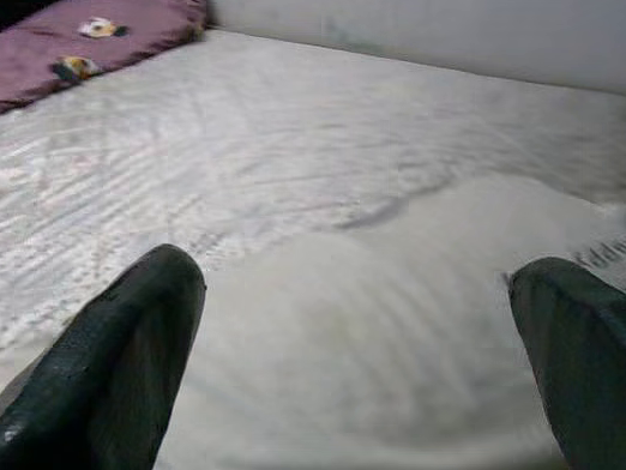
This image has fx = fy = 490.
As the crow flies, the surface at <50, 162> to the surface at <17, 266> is 30 cm.
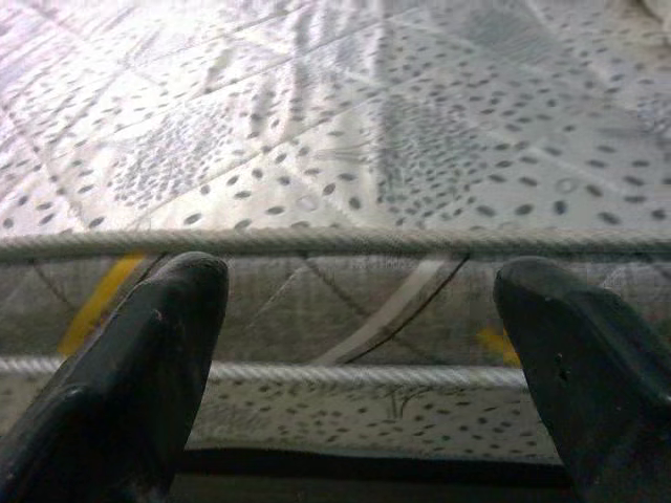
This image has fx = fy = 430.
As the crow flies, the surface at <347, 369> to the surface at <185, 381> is 15 cm.
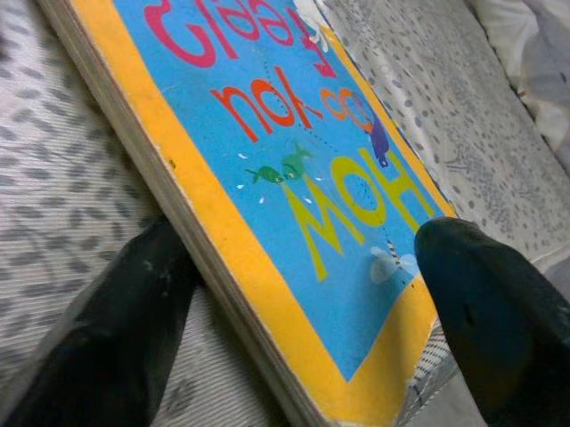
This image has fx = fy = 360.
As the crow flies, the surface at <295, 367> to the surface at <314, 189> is 6 cm.
